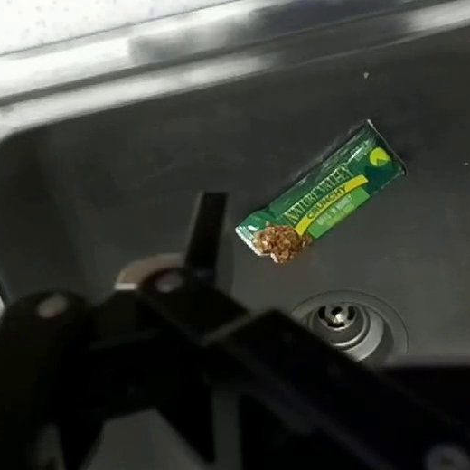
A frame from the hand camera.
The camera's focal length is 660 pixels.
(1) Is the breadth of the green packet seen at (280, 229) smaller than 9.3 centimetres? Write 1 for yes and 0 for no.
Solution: 1
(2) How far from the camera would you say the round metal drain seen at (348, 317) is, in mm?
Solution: 543 millimetres
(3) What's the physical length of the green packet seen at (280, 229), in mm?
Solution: 126 millimetres
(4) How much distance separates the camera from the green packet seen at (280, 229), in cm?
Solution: 49.3 centimetres
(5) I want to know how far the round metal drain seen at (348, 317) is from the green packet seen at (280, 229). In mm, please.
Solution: 108 millimetres
